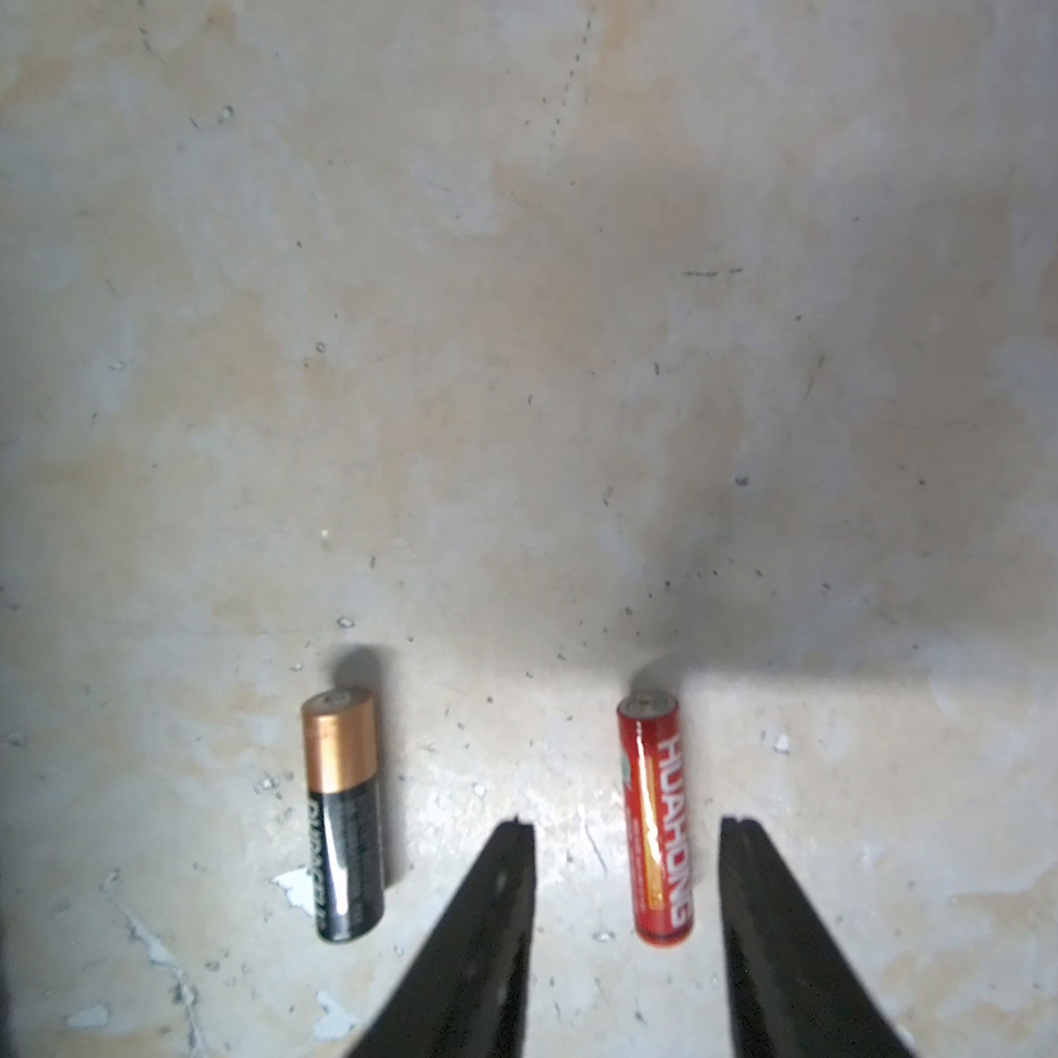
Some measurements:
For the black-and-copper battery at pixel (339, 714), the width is 0.014 m.
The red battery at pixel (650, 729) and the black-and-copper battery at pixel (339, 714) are 0.064 m apart.
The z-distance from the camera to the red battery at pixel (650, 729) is 0.121 m.
